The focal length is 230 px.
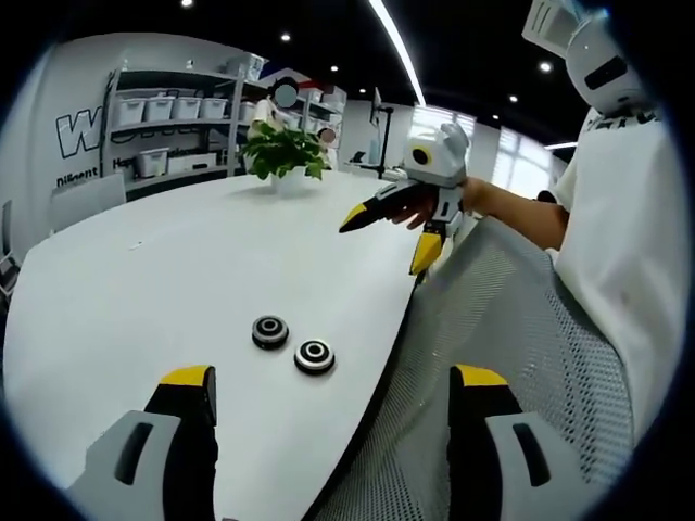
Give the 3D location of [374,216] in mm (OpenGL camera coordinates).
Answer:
(41, 66, -310)

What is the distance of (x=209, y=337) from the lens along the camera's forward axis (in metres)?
0.24

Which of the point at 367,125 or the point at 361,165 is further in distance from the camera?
the point at 367,125

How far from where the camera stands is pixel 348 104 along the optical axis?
4.95 m

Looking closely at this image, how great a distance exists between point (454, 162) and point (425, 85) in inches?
209.02

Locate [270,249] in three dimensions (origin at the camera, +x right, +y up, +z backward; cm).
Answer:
(-15.7, 3.3, -47.3)

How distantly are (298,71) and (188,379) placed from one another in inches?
194.59

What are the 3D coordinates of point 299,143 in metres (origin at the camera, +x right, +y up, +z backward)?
(-0.185, 0.492, -0.835)

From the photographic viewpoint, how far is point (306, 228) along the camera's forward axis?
23.82 inches

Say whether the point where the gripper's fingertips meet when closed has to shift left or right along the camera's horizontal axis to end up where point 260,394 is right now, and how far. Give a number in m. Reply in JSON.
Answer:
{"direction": "left", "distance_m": 0.088}

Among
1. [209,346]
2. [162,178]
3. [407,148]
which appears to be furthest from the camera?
[162,178]

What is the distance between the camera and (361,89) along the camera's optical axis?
14.788 feet

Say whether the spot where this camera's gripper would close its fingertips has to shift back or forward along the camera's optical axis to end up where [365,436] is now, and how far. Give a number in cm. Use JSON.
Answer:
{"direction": "forward", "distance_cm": 6.8}

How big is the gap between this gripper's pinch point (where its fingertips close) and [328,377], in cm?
13.0

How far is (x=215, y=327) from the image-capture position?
0.26 m

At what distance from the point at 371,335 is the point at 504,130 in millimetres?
6325

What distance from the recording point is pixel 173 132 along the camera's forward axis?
1.80 metres

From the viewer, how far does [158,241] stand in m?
0.43

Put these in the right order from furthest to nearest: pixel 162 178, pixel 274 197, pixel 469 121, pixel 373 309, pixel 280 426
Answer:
pixel 469 121 > pixel 162 178 > pixel 274 197 > pixel 373 309 > pixel 280 426

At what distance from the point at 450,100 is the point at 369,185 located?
4784mm

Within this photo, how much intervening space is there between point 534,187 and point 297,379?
6509 millimetres

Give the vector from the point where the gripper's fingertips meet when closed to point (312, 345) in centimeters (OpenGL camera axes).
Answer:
(-3.9, -3.1, -12.5)

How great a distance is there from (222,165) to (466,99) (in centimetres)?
485.3

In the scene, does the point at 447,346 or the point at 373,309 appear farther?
the point at 373,309

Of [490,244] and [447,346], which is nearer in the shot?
[447,346]

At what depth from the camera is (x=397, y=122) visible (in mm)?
4892

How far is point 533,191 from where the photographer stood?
411.2 cm
